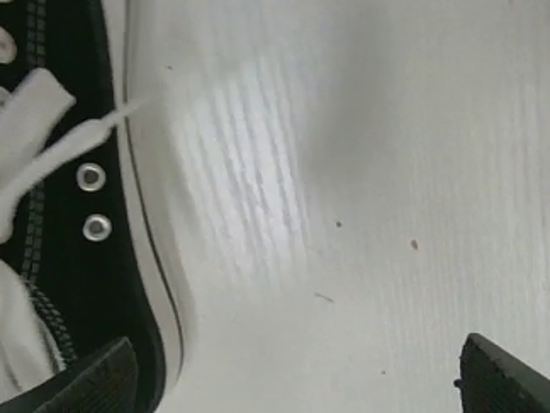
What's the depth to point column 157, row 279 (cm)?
25.5 centimetres, roughly.
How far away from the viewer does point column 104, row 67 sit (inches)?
8.3 inches from the camera.
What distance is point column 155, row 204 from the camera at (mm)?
Approximately 255 millimetres.
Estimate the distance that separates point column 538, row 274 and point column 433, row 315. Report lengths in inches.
It comes to 1.6 inches.
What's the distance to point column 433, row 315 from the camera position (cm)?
I'd say 24.7 centimetres.
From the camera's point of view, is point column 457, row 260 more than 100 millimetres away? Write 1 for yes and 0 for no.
1
